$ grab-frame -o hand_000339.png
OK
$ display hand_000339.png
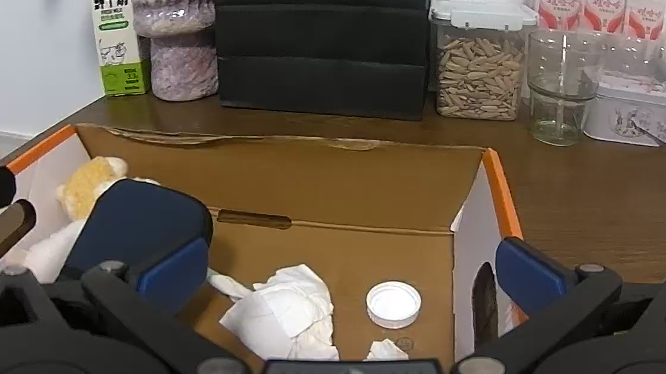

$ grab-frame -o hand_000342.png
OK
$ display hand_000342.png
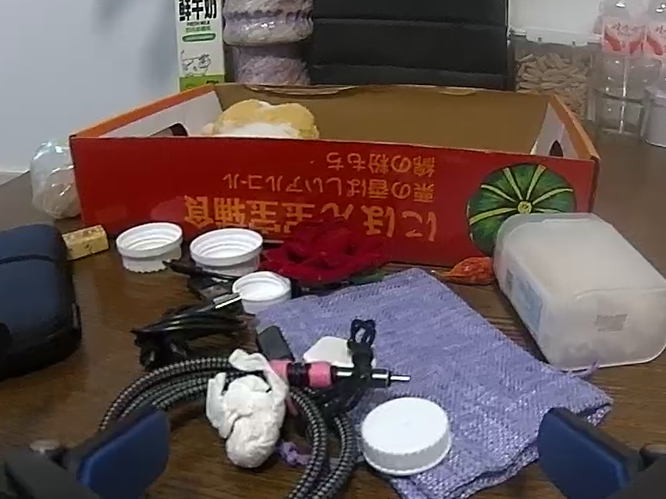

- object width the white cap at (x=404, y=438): 30 millimeters.
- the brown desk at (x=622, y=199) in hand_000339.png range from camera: 341 millimeters.
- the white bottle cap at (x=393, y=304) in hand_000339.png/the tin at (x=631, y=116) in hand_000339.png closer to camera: The white bottle cap.
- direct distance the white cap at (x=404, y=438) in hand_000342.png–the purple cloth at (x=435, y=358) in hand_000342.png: 67 millimeters.
